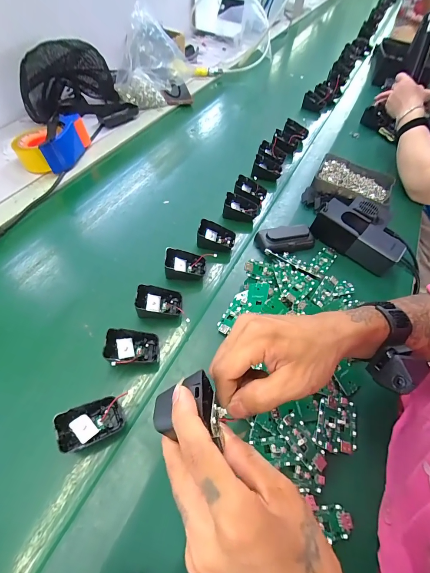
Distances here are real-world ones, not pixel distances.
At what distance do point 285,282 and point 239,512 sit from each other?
348mm

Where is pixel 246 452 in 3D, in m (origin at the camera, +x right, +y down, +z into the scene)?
(0.021, 0.113, 0.197)

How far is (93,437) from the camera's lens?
0.328 meters

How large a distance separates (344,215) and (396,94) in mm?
457

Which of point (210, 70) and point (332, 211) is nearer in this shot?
point (332, 211)

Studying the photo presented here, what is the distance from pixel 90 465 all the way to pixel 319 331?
0.296 metres

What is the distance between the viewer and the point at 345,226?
510 mm

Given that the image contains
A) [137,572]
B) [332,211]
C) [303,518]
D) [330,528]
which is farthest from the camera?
[332,211]

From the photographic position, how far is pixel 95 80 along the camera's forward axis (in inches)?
30.99

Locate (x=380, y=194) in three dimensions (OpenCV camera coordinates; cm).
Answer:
(35.4, -19.7, 62.3)

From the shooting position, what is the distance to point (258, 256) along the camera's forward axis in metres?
0.521

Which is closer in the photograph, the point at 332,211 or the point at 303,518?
the point at 303,518

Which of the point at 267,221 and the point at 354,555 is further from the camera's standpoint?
the point at 267,221

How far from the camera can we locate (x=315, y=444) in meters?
0.343

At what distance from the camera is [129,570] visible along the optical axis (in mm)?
280

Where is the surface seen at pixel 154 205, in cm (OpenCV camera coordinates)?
(-13.0, -17.6, 63.0)

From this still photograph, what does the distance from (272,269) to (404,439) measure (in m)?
0.273

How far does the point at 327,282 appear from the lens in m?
0.480

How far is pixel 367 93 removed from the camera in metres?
0.956

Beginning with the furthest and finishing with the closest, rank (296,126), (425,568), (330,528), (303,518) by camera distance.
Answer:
1. (296,126)
2. (330,528)
3. (425,568)
4. (303,518)

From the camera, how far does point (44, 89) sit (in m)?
0.725

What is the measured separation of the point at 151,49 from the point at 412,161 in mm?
697

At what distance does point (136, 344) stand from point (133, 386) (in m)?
0.057
